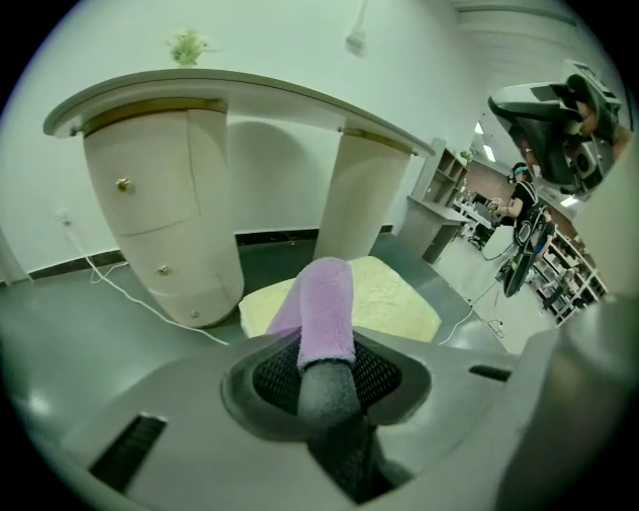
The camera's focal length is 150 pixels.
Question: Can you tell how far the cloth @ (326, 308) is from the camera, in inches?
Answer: Around 3.7 inches.

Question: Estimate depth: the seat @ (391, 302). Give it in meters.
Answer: Around 0.277 meters.

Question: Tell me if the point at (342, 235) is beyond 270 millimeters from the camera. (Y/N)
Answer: Y.

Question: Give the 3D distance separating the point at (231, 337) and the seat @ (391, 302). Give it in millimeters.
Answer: Around 602 millimeters.

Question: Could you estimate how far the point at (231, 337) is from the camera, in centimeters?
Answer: Around 52.1 centimeters.

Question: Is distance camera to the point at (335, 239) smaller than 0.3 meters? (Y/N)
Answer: N.

